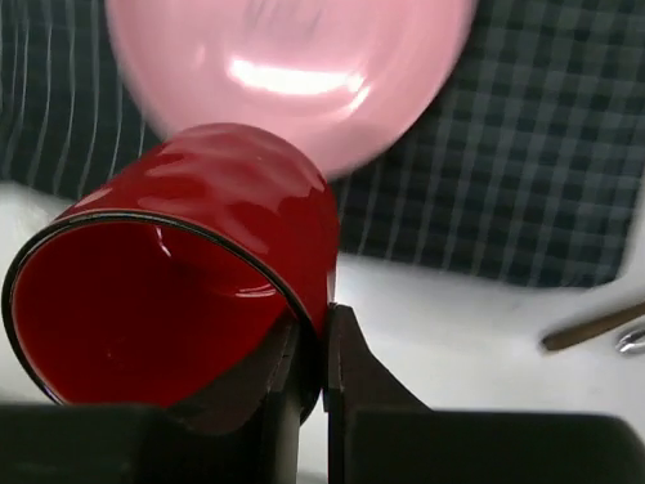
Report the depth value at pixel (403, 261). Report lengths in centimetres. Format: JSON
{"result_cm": 31}

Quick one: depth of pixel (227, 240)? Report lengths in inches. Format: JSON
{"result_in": 5}

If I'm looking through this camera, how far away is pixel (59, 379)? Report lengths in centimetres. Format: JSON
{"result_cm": 15}

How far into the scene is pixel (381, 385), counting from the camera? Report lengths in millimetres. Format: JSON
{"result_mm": 86}

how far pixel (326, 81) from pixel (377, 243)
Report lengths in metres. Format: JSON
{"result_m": 0.10}

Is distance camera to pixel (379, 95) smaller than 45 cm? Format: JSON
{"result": true}

